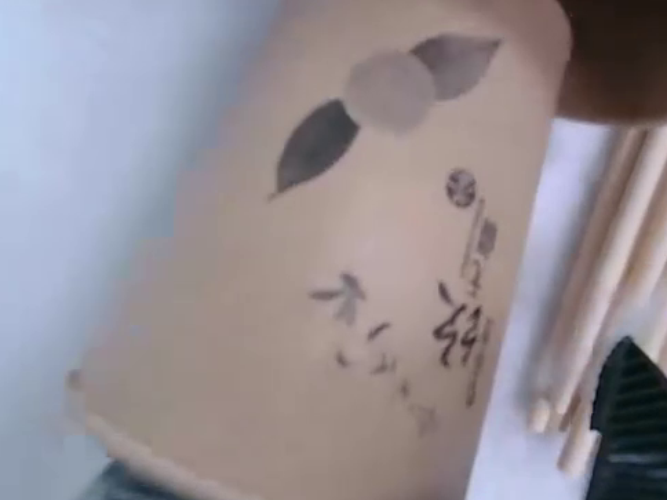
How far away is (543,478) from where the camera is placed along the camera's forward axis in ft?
0.442

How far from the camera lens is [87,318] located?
0.146 meters

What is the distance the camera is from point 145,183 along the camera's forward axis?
0.141 meters

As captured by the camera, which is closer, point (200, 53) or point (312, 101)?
point (312, 101)

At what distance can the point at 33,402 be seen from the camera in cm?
15.0

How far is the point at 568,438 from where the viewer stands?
0.432 ft

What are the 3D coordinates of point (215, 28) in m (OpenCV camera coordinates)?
(-0.026, -0.048, 0.135)

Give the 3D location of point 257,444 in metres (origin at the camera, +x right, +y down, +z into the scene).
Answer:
(-0.009, 0.023, 0.076)

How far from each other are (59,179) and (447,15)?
97 millimetres

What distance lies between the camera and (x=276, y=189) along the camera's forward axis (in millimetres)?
84

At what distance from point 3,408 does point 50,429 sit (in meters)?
0.012

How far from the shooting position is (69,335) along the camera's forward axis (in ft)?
0.482

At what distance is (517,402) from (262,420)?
0.075m

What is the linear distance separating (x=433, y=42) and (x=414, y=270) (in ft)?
0.106

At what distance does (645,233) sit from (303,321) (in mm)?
83

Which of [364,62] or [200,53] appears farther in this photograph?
[200,53]

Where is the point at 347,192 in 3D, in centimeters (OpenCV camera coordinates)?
(0.2, -0.8, 8.2)

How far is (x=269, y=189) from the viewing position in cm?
8.4

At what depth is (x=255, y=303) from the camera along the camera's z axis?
0.080m

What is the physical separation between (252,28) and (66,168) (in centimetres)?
5.3
